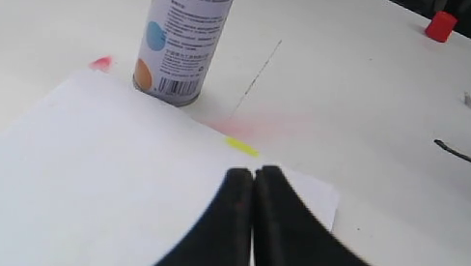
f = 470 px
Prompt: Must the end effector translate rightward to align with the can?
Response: nope

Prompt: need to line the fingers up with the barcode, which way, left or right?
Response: left

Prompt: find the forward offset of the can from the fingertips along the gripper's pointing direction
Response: about 24.9 centimeters

